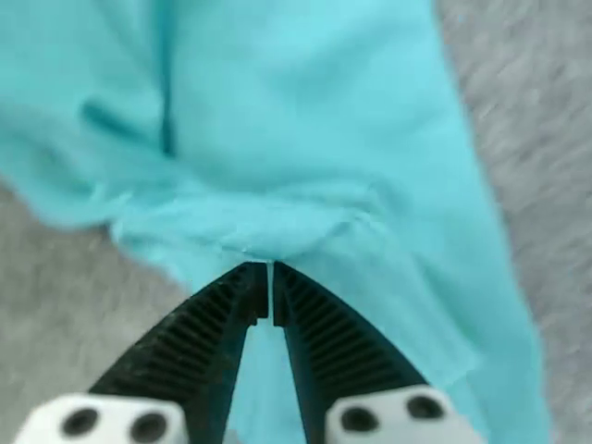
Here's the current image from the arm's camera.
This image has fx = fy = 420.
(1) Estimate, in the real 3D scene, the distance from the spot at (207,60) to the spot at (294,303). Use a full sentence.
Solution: Taking depth into account, the spot at (207,60) and the spot at (294,303) are 7.6 centimeters apart.
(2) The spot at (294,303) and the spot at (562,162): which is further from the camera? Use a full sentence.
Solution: Depth comparison of the spot at (294,303) and the spot at (562,162): the farther is the spot at (562,162).
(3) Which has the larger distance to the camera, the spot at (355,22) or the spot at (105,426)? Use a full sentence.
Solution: Of the spot at (355,22) and the spot at (105,426), the more remote from the camera is the spot at (355,22).
